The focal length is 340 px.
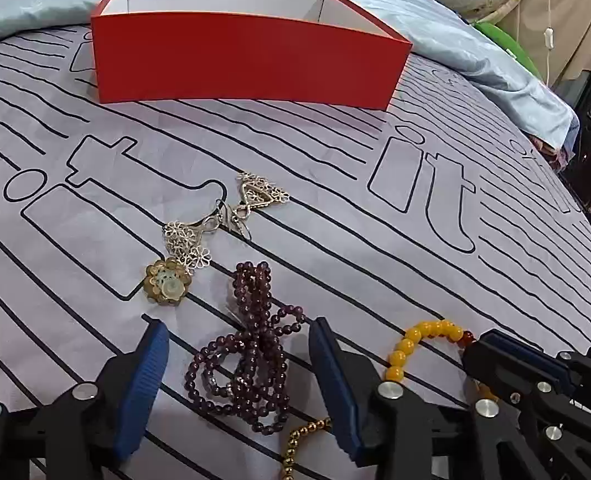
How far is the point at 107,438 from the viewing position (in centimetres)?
5.8

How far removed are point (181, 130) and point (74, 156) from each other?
66mm

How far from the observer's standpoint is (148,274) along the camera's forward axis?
12.7cm

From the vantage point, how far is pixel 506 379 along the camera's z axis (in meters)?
0.120

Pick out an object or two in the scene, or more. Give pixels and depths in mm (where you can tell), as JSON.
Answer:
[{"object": "purple bead strand", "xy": [248, 364]}, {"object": "red box", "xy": [248, 60], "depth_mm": 203}, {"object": "silver filigree earrings", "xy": [232, 215], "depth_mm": 162}, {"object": "round flower brooch", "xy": [166, 282], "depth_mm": 129}]

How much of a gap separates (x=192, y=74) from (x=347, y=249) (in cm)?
15.0

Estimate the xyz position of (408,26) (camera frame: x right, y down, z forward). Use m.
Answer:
(0.188, -0.319, 0.427)

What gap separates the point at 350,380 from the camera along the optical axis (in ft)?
0.283

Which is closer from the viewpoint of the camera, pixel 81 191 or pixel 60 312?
pixel 60 312

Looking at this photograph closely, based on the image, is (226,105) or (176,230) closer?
(176,230)

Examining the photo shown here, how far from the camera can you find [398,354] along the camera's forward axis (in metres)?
0.137

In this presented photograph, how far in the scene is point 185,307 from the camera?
0.129 metres

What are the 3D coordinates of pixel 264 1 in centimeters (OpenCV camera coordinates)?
(-2.4, -26.9, 31.7)

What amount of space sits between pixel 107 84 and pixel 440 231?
9.17 inches

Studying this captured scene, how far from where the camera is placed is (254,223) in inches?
6.39

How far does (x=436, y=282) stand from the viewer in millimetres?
172

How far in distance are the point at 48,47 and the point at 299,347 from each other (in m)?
0.351
